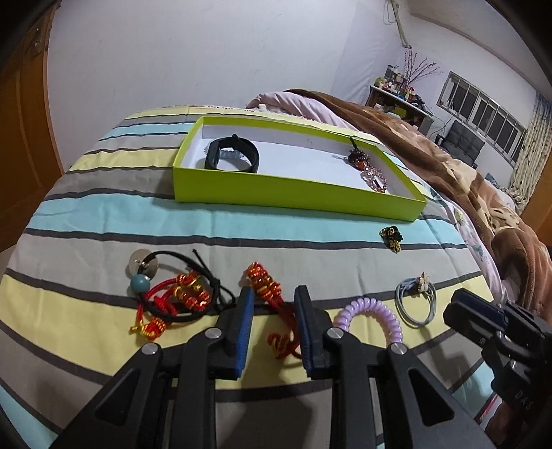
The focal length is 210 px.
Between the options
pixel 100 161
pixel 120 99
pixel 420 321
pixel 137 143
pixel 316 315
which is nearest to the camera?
pixel 316 315

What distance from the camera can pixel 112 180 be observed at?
0.557 ft

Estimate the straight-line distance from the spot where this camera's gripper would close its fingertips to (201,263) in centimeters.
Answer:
5.1

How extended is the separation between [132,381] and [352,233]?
7.61 inches

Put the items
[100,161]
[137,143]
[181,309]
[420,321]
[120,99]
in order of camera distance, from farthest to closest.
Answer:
1. [120,99]
2. [137,143]
3. [100,161]
4. [420,321]
5. [181,309]

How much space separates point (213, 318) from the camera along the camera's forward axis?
11.5cm

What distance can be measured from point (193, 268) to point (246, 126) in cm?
21.9

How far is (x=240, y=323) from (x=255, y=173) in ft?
0.37

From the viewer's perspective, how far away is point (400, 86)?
1.68m

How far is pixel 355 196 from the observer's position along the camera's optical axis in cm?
18.6

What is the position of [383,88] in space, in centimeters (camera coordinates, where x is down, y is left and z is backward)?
(-166.3, -123.5, -169.9)

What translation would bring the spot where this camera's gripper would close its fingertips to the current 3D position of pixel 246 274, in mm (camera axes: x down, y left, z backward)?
(-10, 17, -8)

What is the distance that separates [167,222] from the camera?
0.499 ft

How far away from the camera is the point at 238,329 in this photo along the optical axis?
8.1cm

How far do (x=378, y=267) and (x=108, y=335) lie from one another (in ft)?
0.68

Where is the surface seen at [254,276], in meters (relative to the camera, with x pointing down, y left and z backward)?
(0.024, 0.012, -0.131)

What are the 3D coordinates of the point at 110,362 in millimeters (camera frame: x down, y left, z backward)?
(70, 91, -77)

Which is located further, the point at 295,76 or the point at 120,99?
the point at 295,76

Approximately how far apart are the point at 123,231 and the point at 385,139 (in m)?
0.75

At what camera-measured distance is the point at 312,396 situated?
9.2cm

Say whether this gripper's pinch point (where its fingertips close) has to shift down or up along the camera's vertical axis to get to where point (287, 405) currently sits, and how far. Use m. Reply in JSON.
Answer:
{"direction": "down", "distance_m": 0.054}

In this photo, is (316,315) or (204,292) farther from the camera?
(204,292)

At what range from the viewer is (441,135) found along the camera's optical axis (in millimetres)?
1598

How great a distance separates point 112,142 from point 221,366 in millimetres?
331

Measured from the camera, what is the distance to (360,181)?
0.26 metres

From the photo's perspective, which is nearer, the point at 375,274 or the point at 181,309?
the point at 181,309

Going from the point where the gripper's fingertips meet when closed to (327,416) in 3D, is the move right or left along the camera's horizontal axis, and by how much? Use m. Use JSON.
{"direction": "right", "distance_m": 0.031}
